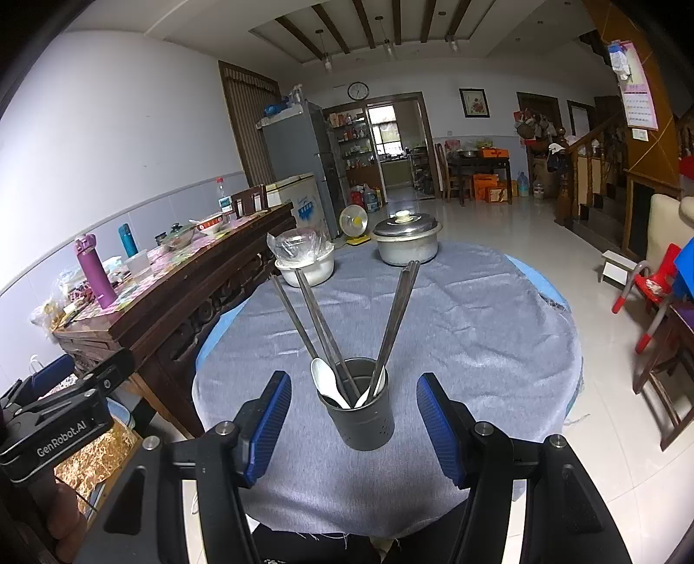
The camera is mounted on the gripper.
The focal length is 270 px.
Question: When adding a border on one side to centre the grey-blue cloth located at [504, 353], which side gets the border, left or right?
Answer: right

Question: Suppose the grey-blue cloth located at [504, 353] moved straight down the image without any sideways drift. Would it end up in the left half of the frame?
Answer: no

